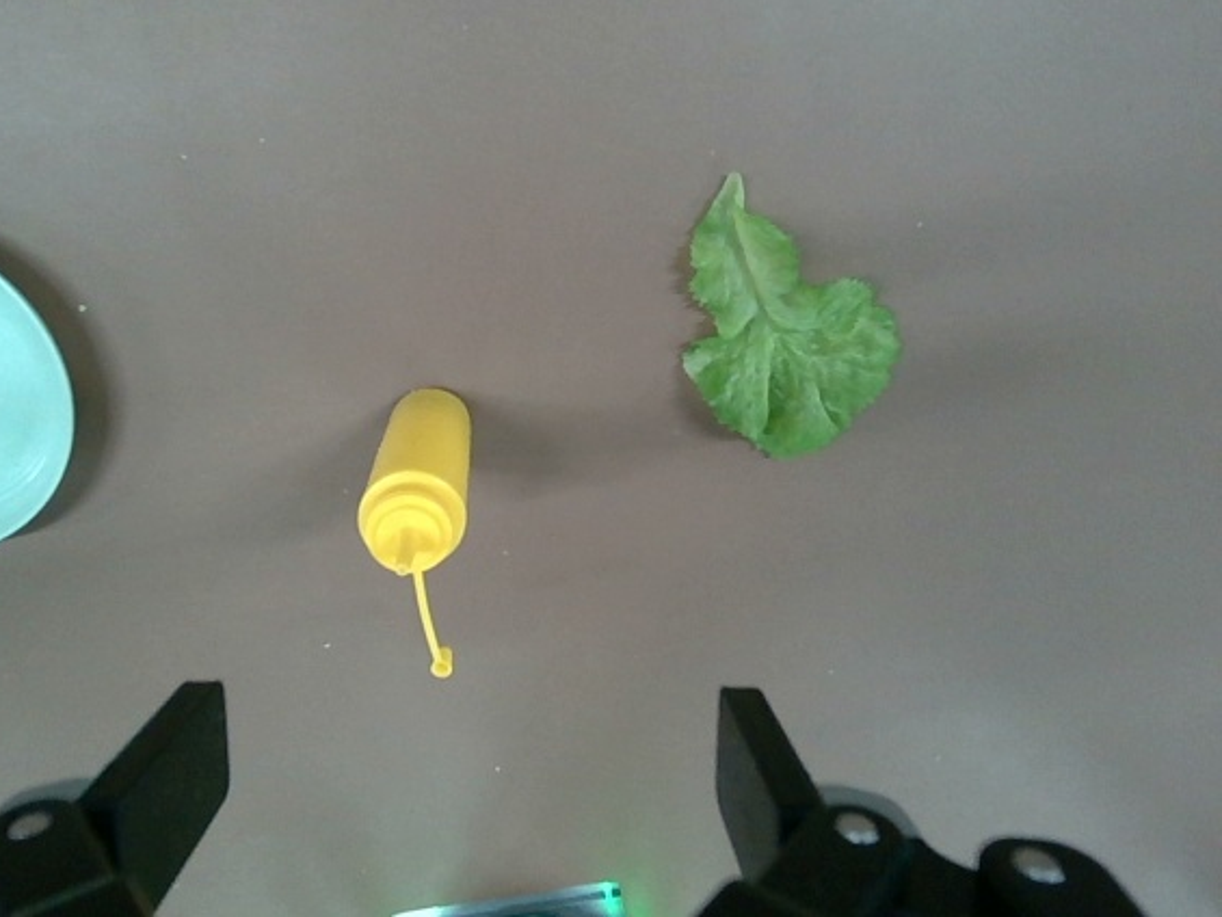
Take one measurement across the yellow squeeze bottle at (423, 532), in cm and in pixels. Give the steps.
Actual size ≈ 4.4 cm
Edge pixels: (361, 529), (462, 534)
Size in the image = √((462 - 361)² + (534 - 529)²) = 101 px
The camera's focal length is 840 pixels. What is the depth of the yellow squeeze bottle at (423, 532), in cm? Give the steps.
Depth = focal length × actual size / size in the image = 840 × 4.4 / 101 = 36.6 cm
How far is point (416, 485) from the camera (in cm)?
36.7
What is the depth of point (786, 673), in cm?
57.5
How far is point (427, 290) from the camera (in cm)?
47.9
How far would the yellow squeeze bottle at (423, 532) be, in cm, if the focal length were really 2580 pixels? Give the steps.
Depth = focal length × actual size / size in the image = 2580 × 4.4 / 101 = 112.4 cm
